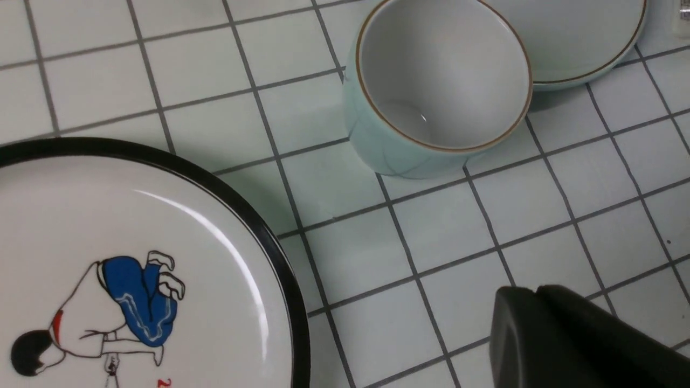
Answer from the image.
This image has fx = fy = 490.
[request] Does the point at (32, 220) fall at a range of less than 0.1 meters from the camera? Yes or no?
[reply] no
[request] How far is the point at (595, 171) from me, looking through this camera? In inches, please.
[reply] ~11.1 inches
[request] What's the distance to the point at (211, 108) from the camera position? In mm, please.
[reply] ~246 millimeters
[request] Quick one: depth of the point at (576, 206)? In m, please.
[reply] ~0.274 meters
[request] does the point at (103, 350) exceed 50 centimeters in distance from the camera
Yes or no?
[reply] no
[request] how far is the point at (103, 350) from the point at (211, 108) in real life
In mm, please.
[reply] ~121 millimeters
